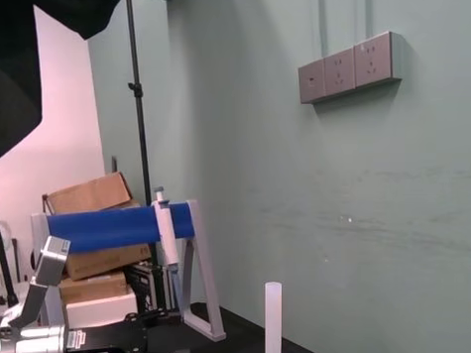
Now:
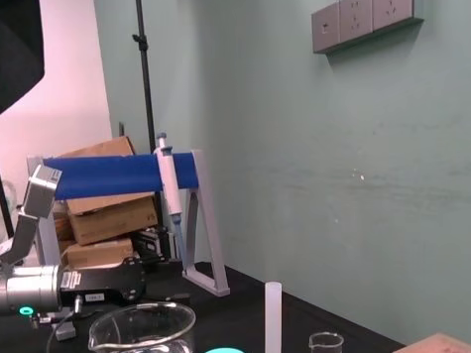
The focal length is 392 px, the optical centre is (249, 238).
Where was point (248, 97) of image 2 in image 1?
[239, 140]
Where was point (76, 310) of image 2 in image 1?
out of view
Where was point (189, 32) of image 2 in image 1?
[182, 76]
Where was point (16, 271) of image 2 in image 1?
[24, 333]
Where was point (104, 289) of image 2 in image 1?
[108, 347]
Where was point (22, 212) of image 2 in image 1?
[33, 281]
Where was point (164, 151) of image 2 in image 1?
[161, 204]
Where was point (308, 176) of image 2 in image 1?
[299, 217]
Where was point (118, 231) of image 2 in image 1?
[111, 265]
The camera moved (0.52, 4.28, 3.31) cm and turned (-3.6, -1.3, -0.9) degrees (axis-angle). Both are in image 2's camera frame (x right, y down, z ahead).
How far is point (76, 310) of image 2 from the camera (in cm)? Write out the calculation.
Match in image 1: out of view, so can't triangulate
Depth ≈ 43.0 cm
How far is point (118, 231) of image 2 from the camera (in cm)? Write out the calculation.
Match in image 1: (111, 265)
Lens distortion: small
Corrected for the turn = (111, 265) rotated by (3.6, 1.3, 0.9) degrees = (121, 238)
Shift in y = 238 − 231 = 7 px, too small to triangulate
Depth ≈ 192.7 cm
